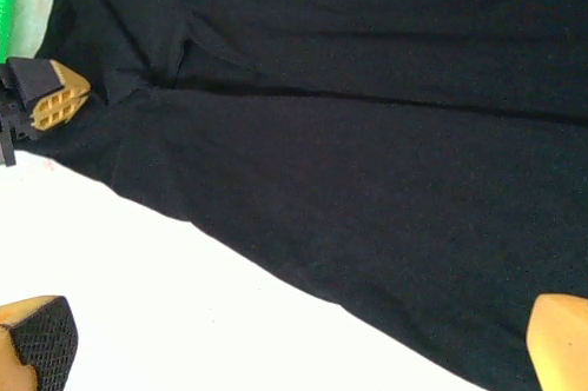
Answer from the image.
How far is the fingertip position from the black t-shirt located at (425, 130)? approx 199 mm
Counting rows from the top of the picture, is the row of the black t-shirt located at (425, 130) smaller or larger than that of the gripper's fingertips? smaller
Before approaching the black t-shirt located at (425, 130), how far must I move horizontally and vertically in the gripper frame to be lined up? 75 mm right; 39 mm down
